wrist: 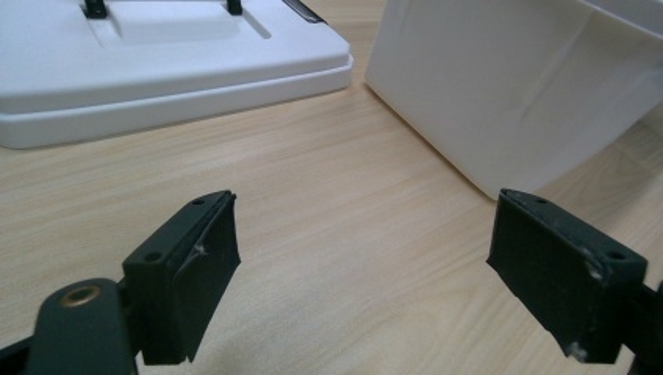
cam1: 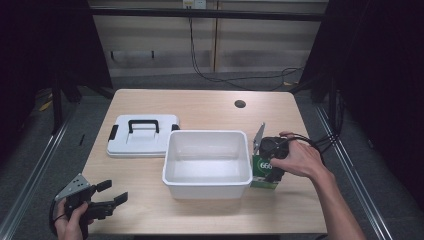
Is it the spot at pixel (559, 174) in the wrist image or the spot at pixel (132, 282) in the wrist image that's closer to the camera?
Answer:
The spot at pixel (132, 282) in the wrist image
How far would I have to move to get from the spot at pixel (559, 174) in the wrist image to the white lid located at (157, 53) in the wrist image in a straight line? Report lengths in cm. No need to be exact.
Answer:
30cm
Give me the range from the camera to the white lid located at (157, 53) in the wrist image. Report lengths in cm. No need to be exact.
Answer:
24cm
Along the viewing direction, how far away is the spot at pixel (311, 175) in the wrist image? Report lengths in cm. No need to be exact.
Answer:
24cm
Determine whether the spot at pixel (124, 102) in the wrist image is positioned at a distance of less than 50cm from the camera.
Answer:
Yep
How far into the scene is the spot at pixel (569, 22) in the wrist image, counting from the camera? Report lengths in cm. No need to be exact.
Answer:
18cm
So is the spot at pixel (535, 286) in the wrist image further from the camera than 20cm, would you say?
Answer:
Nope
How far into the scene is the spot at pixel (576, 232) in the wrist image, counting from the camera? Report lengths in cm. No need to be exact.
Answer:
7cm
